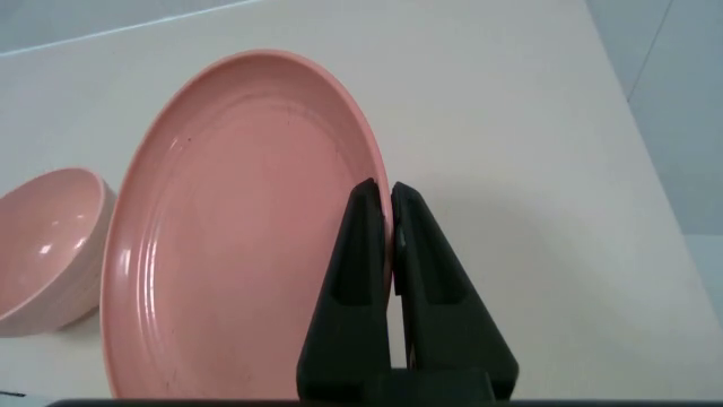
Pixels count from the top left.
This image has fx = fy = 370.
the spot at [105, 345] vs the spot at [528, 95] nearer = The spot at [105, 345]
the spot at [221, 283] z distance from camera = 164 mm
the spot at [73, 192] distance from lens = 332 mm
the spot at [618, 386] distance from lens = 191 mm
the spot at [547, 171] or the spot at [477, 41] in front = The spot at [547, 171]
